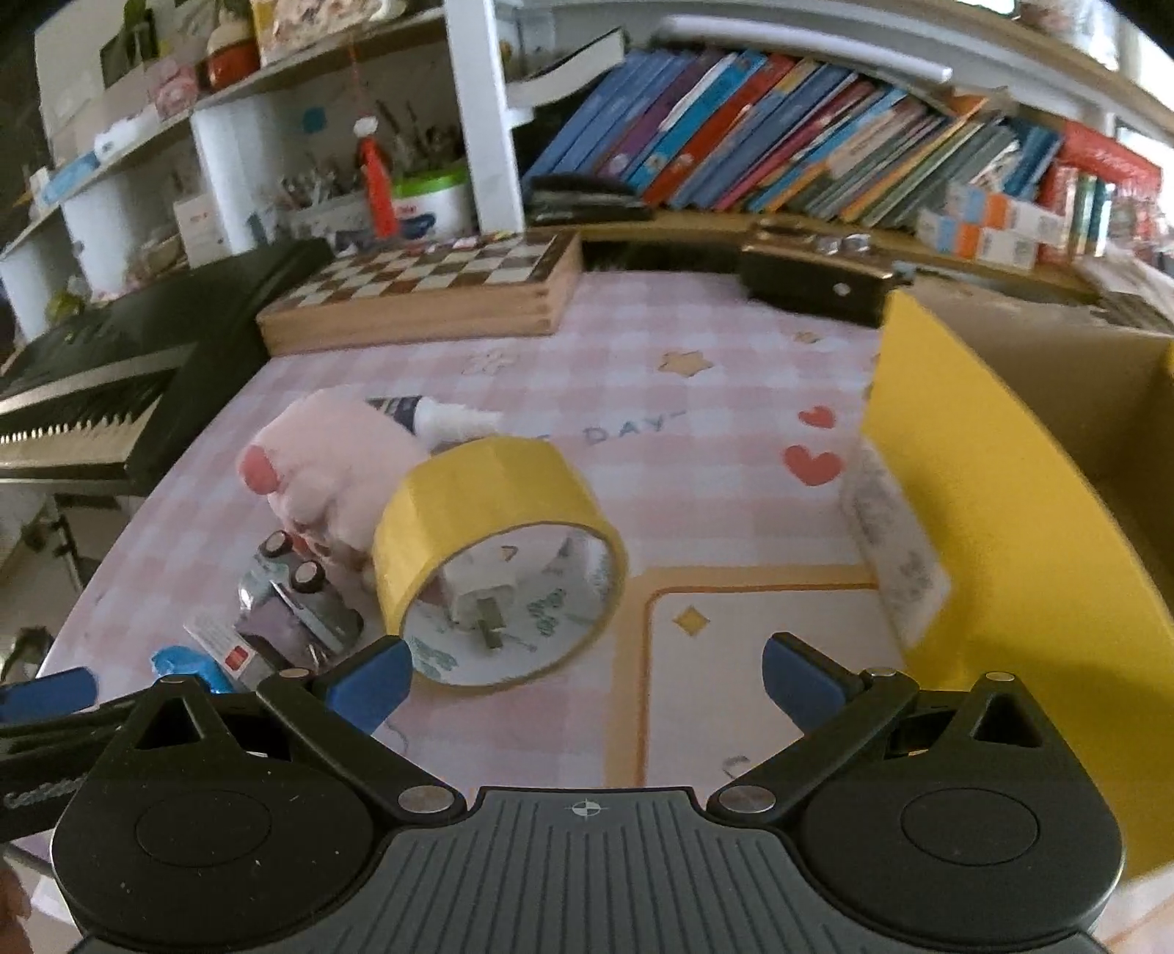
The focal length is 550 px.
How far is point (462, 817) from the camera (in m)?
0.054
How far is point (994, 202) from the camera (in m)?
0.404
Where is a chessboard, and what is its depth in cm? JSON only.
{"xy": [439, 287], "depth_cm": 40.0}
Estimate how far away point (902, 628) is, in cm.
20.1
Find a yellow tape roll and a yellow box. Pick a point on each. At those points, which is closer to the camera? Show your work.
Yellow tape roll: at (483, 483), depth ≈ 16.6 cm
Yellow box: at (1012, 529), depth ≈ 12.9 cm
Compare the depths: 12.9 < 16.6
Closer to the camera: yellow box
